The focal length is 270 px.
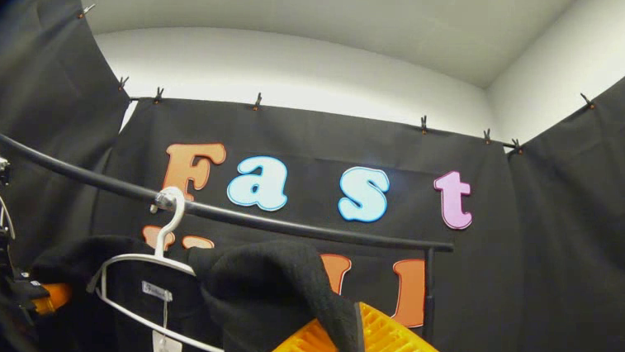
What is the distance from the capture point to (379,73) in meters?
1.88

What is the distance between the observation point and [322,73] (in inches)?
70.51

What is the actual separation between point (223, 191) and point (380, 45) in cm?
192.0

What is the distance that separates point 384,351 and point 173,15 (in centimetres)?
286.5

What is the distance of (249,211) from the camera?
96.9 centimetres

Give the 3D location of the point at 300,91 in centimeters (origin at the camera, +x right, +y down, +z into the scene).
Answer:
(-8.7, -63.6, 168.2)

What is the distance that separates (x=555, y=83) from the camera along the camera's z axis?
116.7cm

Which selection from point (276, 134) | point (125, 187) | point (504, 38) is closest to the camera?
point (125, 187)

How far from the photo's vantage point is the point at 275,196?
1.00 meters

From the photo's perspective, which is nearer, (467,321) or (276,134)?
(467,321)

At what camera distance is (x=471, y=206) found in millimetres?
967

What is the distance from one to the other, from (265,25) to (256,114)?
4.774 feet

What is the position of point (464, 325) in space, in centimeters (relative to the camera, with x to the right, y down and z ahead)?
(55.2, 64.9, 72.9)

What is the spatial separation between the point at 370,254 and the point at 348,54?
5.893 feet

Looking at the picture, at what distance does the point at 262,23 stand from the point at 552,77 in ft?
7.95

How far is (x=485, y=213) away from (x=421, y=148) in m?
0.44

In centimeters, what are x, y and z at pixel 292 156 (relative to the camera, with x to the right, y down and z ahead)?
(-8.1, -8.9, 107.2)

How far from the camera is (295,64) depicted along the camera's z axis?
5.906ft

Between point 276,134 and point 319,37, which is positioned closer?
point 276,134

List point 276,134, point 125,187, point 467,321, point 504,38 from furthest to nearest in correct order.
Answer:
point 504,38 → point 276,134 → point 467,321 → point 125,187

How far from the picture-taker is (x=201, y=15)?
6.173ft

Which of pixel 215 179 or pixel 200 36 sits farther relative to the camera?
pixel 200 36

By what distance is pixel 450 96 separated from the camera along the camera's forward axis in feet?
6.18
